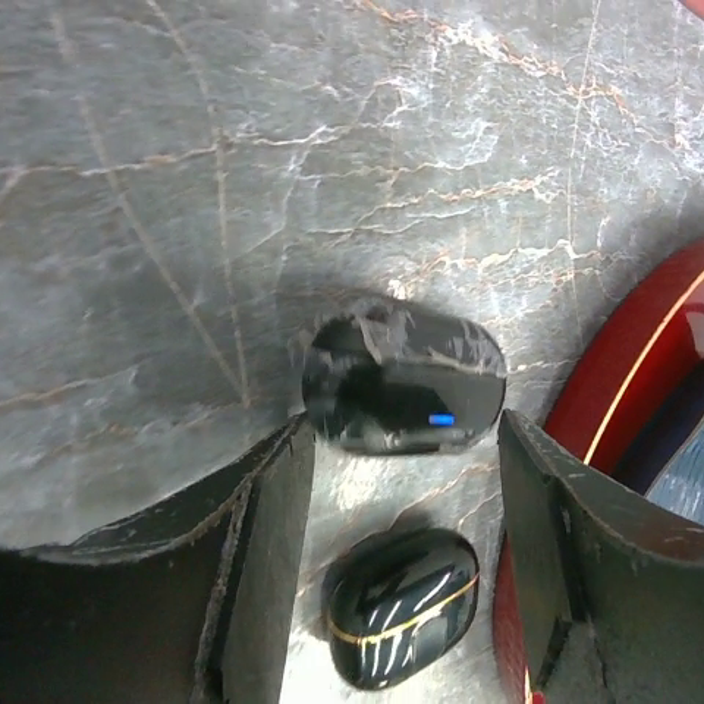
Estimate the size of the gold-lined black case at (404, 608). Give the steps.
True span ≈ 4.2 cm
Endpoints: (388, 540), (420, 669)
Apparent span = √((420 − 388)² + (669 − 540)²) = 133 px
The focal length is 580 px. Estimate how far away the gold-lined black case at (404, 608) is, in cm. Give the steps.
Distance = focal length × true span ÷ apparent span = 580 × 4.2 ÷ 133 = 18.3 cm
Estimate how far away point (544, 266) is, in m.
0.199
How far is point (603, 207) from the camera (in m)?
0.211
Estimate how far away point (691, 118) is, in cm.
23.1
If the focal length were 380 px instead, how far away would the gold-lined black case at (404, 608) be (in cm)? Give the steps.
Distance = focal length × true span ÷ apparent span = 380 × 4.2 ÷ 133 = 12.0 cm
